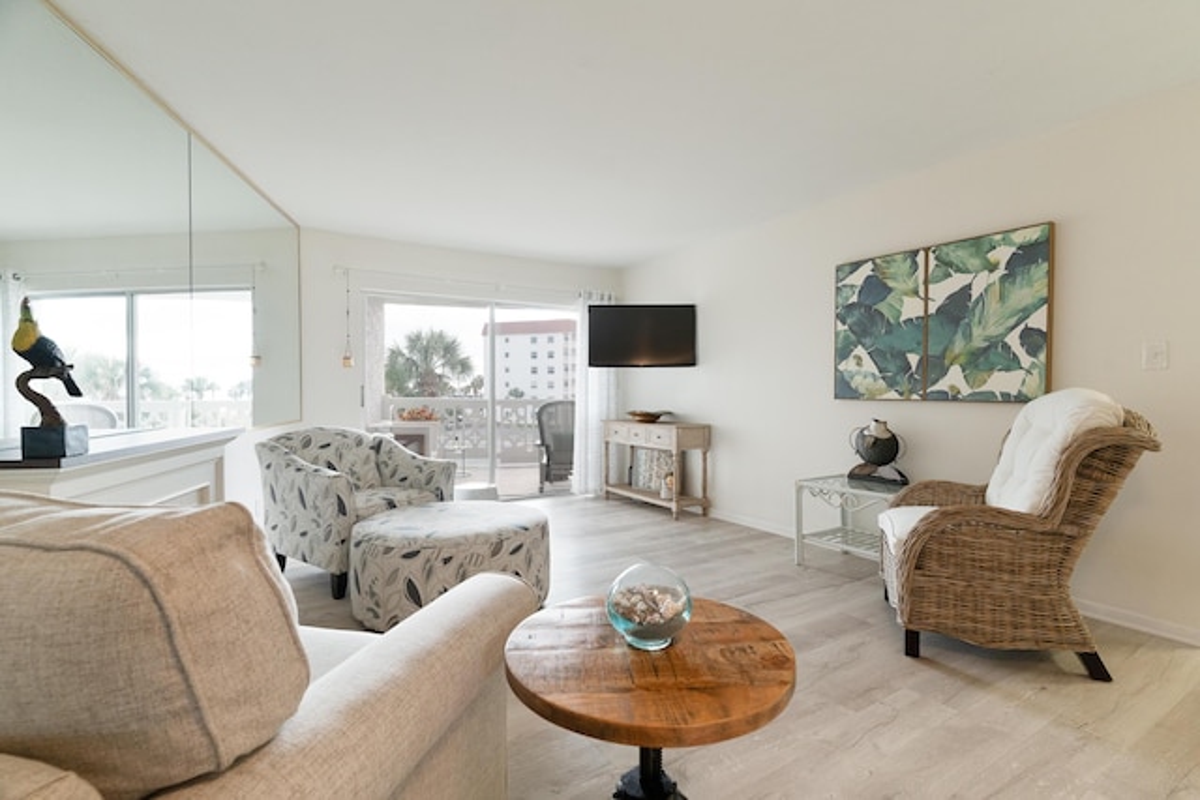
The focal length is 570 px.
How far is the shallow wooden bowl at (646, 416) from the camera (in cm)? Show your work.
Edge pixels: (626, 413), (672, 414)
True size ≈ 39.7 cm
Size in pixels = sqrt((672 - 626)^2 + (414 - 413)^2) = 46 px
Depth = focal length * true size / size in pixels = 570 * 39.7 / 46 = 491.9 cm
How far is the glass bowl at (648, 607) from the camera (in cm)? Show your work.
Edge pixels: (648, 562), (648, 651)
True size ≈ 19.3 cm
Size in pixels = 651 - 562 = 89 px
Depth = focal length * true size / size in pixels = 570 * 19.3 / 89 = 123.6 cm
